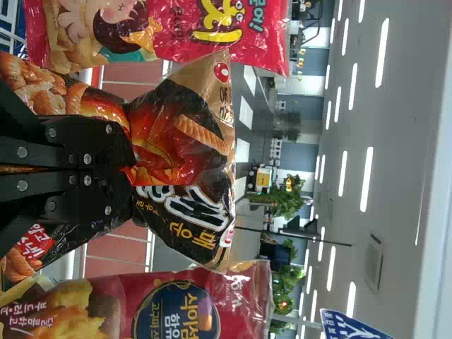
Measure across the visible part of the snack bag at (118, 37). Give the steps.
Real span ~ 21.8 cm
Edges: (27, 37), (285, 37)
Span in pixels = 285 - 27 = 258 px
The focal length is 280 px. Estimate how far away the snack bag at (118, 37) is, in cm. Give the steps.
Distance from the camera = focal length * real span / span in pixels = 280 * 21.8 / 258 = 23.7 cm
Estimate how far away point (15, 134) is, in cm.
10.8
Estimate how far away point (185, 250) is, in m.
0.18
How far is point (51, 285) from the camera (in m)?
0.23
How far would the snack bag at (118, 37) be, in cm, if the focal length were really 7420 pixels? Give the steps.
Distance from the camera = focal length * real span / span in pixels = 7420 * 21.8 / 258 = 627.0 cm
